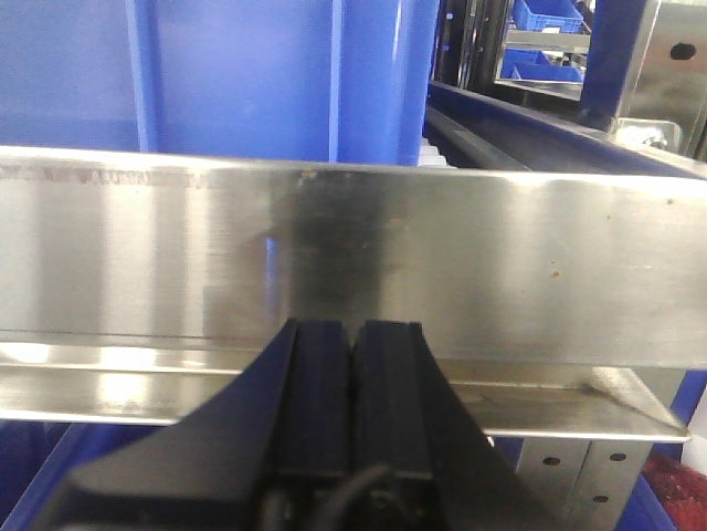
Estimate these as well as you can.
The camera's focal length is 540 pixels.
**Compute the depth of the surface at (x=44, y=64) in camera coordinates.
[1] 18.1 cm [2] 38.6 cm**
1

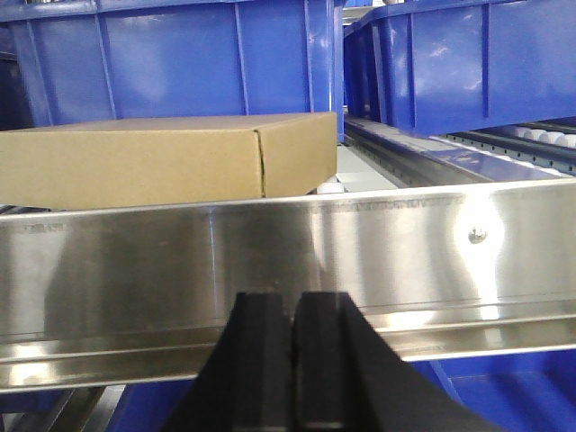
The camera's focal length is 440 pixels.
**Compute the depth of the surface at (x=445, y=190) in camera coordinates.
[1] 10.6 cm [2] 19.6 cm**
2

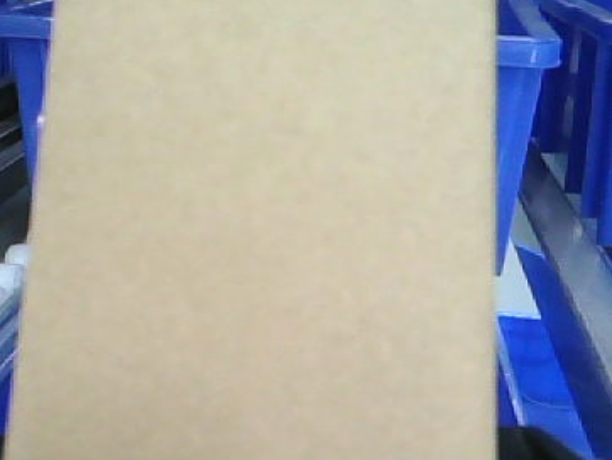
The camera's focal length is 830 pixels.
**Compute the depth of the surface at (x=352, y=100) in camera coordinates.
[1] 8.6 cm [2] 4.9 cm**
1

